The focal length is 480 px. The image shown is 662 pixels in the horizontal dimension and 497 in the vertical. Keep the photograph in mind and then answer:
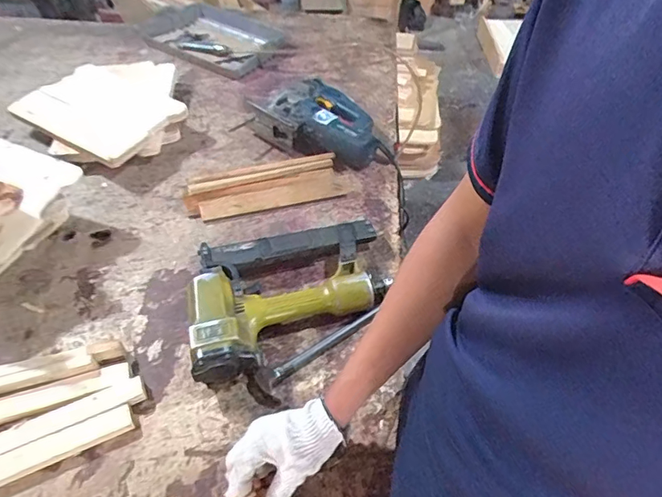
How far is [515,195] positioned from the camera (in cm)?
29.6

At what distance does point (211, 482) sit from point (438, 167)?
1.527 metres

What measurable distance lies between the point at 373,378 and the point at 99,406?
35.1 cm

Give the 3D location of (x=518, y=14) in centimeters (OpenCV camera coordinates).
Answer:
(92.3, -114.8, 226.3)

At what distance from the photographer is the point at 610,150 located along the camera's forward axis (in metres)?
0.210

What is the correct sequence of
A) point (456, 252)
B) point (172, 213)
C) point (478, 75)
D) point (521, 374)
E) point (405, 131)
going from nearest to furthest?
point (521, 374), point (456, 252), point (172, 213), point (405, 131), point (478, 75)

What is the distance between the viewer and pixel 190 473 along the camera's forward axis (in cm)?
57.1

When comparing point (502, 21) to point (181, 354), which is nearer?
point (181, 354)

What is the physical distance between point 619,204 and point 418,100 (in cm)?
160.5

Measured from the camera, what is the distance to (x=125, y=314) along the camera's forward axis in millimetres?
719

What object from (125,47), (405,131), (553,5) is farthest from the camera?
(405,131)

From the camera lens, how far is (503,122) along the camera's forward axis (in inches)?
13.55

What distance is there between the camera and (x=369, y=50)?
1101 millimetres

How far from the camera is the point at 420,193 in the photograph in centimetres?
180.2

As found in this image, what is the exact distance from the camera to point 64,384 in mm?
633

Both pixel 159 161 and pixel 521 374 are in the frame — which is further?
pixel 159 161

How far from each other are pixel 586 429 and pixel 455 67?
2198 millimetres

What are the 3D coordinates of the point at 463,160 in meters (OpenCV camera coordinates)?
(0.539, -0.357, 1.890)

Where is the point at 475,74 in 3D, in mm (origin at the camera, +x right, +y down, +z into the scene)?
(681, -819, 2186)

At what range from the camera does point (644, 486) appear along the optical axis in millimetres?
210

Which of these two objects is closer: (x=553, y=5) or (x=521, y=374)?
(x=553, y=5)

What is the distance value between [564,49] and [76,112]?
112.5 cm

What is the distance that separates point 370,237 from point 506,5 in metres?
2.054
